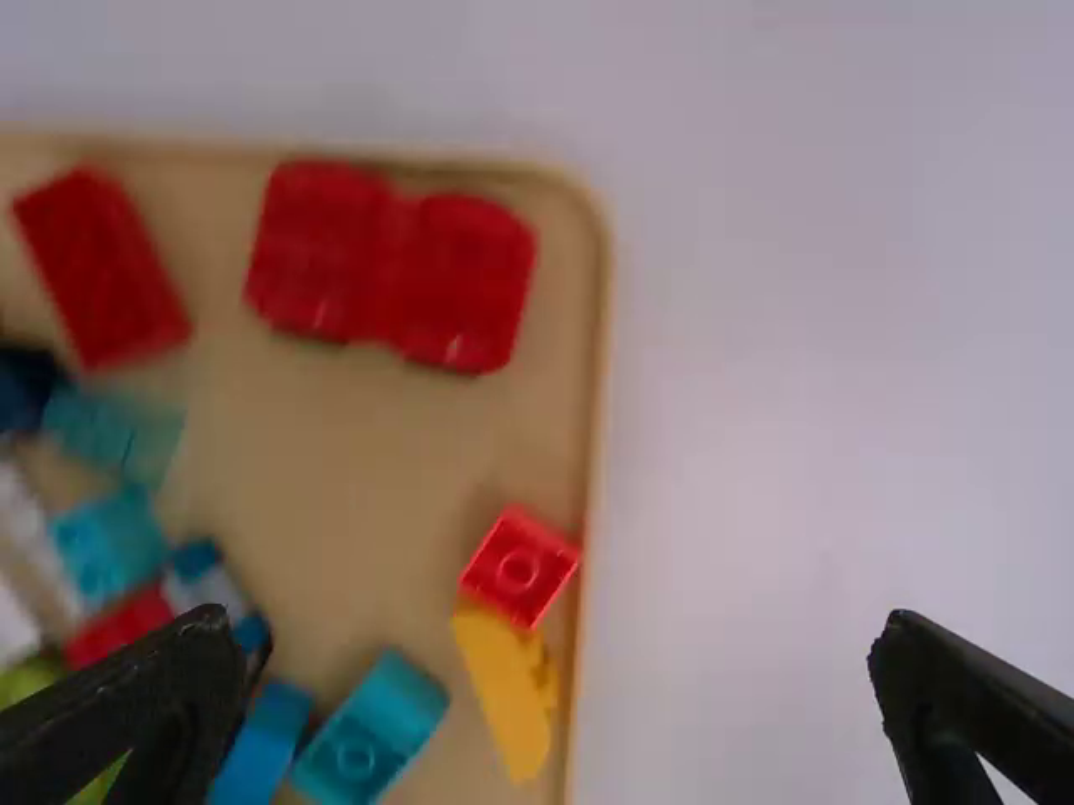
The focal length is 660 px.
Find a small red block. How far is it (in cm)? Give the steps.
Pixel: (521, 567)
Edges: (493, 610), (549, 527)
Span in the image = sqrt((549 - 493)**2 + (610 - 527)**2) = 100 px
Actual span ~ 3.5 cm
Distance from the camera = focal length * actual span / span in the image = 660 * 3.5 / 100 = 23.1 cm
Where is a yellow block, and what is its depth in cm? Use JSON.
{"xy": [502, 691], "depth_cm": 22.2}
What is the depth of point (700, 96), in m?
0.24
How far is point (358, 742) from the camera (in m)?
0.23
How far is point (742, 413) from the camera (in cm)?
24.5
